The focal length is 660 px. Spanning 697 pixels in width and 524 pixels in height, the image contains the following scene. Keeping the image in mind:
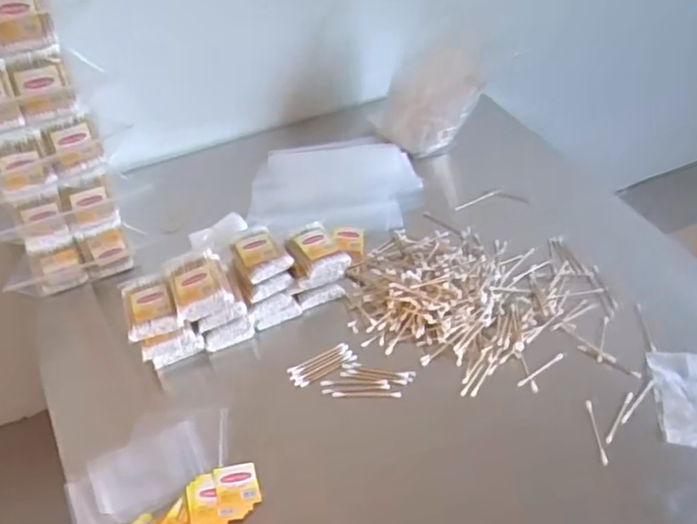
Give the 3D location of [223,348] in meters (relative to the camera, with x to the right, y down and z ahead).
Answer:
(-0.140, 0.097, 0.743)

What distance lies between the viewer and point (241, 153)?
39.71 inches

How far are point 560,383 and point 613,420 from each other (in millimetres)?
64

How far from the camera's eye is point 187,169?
98.4cm

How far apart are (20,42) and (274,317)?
14.82 inches

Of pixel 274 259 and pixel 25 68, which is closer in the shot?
pixel 25 68

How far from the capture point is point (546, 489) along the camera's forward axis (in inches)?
27.83

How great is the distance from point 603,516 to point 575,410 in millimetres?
105

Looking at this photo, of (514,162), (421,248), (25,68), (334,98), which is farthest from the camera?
(514,162)

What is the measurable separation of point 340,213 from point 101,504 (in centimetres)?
45.7

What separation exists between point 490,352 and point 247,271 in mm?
285

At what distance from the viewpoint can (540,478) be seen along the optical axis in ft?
2.344

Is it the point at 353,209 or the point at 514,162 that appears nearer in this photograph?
the point at 353,209

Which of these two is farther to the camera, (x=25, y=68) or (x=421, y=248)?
(x=421, y=248)

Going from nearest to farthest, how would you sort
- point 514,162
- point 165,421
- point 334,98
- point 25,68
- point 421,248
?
point 25,68, point 165,421, point 421,248, point 334,98, point 514,162

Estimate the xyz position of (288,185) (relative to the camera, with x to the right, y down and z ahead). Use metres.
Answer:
(-0.082, -0.104, 0.909)

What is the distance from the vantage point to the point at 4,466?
1120mm

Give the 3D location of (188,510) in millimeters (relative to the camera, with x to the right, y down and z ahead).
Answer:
(-147, 227, 607)

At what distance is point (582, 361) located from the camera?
730 mm

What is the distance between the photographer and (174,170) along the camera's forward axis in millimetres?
974

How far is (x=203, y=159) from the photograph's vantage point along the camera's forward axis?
988mm

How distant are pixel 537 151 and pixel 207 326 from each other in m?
1.110

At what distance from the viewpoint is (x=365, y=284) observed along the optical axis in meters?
0.814
